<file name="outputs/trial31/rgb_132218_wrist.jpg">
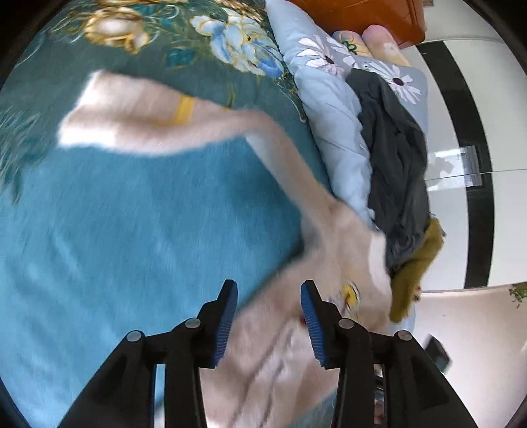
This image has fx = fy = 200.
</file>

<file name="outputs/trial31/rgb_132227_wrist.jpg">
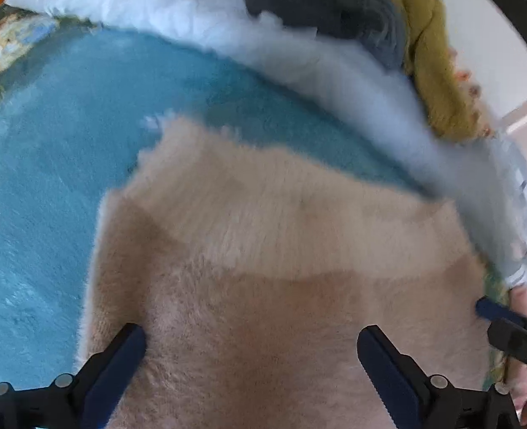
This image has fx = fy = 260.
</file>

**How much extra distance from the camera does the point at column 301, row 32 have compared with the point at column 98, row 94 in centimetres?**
7.6

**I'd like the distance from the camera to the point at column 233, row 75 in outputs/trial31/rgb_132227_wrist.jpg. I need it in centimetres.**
27.0

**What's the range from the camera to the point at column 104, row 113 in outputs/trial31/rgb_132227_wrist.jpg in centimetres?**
18.8

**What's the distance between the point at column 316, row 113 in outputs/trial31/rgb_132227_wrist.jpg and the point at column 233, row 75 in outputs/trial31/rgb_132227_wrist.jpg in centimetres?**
11.6

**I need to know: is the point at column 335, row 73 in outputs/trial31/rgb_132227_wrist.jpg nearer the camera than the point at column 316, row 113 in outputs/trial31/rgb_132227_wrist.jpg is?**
Yes.

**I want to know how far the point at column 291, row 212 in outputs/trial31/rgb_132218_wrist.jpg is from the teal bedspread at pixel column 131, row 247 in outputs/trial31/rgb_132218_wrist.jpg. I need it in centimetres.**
19.4

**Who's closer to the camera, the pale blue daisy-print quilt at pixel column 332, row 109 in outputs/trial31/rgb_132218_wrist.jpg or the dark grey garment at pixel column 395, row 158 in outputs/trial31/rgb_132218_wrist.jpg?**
pale blue daisy-print quilt

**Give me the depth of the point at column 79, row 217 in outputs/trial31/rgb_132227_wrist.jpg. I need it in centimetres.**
14.9

